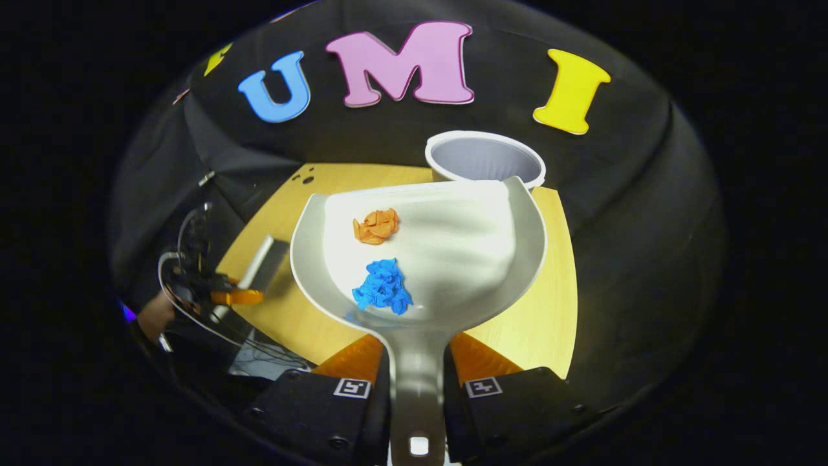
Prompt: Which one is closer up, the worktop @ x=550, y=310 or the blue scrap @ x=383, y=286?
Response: The blue scrap

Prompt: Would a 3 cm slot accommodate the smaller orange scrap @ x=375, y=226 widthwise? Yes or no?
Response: No

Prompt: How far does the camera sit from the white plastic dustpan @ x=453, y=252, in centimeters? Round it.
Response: 16 cm

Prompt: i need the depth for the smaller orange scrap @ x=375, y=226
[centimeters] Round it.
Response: 17 cm

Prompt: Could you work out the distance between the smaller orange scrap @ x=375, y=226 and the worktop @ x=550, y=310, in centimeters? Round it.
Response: 36 cm

